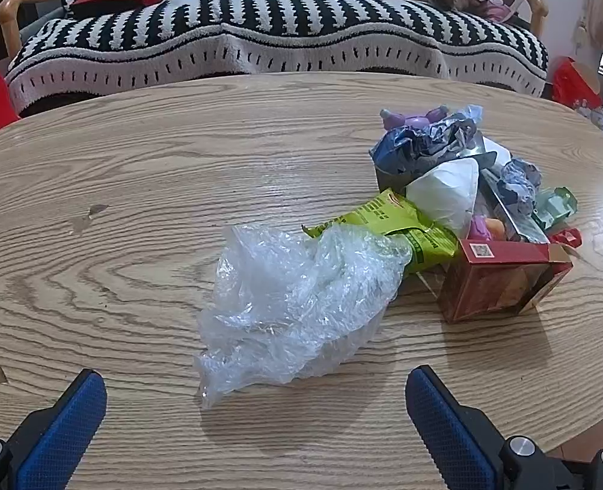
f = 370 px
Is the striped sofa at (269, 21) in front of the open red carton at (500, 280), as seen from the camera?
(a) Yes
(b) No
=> (b)
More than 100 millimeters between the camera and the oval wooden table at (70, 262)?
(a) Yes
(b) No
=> (a)
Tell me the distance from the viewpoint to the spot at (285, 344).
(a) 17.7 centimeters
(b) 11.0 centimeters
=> (a)
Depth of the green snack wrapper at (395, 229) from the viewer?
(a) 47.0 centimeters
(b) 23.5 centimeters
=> (b)
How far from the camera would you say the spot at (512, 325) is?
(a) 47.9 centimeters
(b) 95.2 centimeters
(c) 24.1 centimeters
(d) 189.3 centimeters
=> (c)
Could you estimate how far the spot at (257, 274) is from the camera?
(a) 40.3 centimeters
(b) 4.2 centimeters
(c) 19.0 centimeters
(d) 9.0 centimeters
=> (c)
